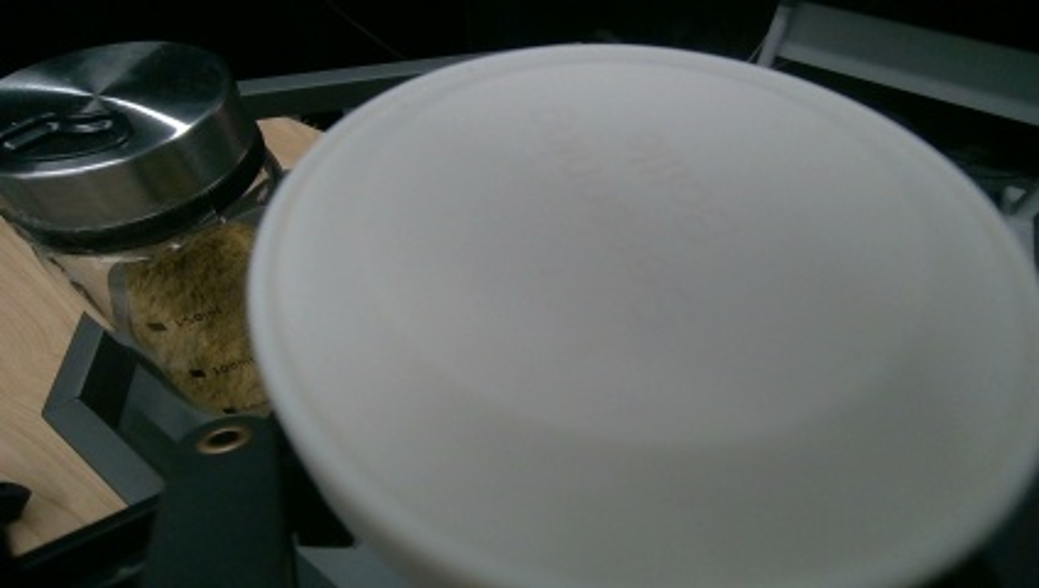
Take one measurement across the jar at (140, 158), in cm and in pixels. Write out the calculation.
Actual size: about 7.8 cm
Endpoints: (140, 42), (140, 356)
Size in the image = 356 - 42 = 314 px
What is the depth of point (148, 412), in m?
0.18
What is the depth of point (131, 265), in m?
0.12
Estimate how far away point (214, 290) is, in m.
0.13
